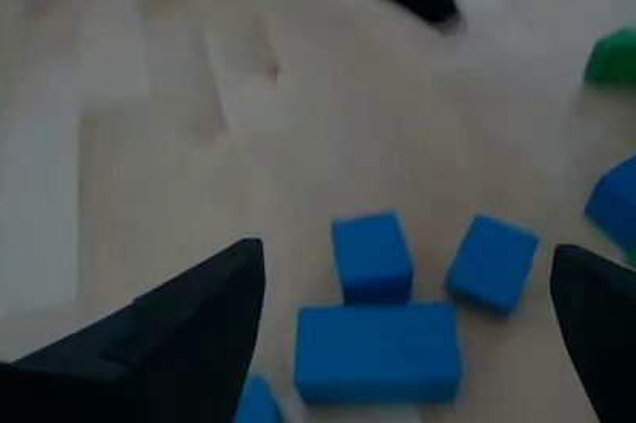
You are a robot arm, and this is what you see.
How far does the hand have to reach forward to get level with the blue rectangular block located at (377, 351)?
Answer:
5.9 centimeters from the fingertips.
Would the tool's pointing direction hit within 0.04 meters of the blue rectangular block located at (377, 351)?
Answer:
No
